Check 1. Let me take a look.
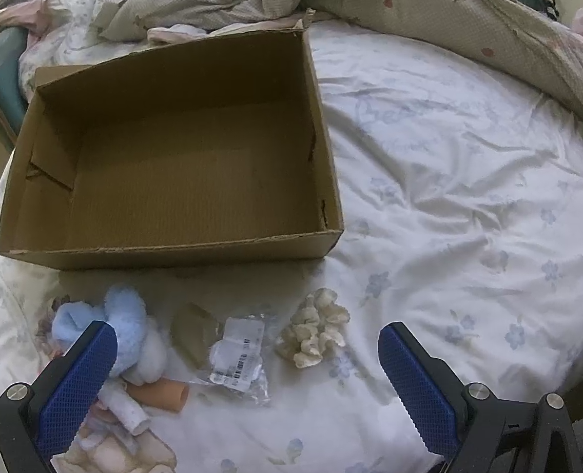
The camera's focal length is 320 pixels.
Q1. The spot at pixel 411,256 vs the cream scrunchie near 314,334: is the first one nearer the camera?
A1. no

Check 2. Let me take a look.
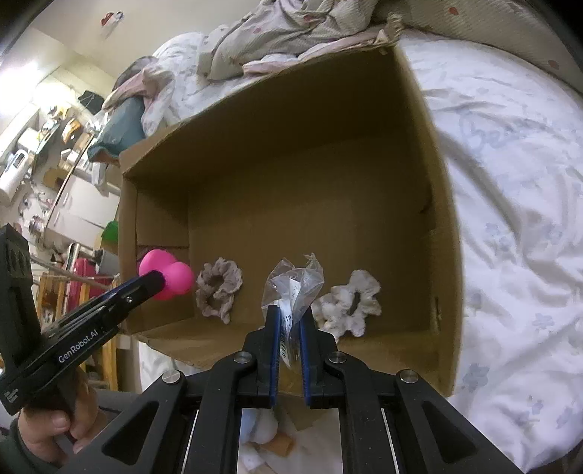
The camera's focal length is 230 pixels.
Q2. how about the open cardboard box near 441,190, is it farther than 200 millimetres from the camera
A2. no

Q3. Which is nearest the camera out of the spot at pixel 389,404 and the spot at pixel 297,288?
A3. spot at pixel 389,404

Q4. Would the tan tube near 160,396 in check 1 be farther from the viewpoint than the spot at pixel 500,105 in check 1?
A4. no

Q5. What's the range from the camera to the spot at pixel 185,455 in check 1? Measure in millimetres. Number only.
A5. 181

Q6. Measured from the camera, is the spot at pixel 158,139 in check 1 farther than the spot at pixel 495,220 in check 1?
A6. yes

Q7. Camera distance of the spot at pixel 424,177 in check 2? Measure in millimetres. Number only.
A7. 121

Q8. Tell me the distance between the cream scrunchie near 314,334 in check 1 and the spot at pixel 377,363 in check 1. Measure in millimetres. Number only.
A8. 58

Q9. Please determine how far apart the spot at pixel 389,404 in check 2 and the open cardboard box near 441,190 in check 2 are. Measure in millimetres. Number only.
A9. 87

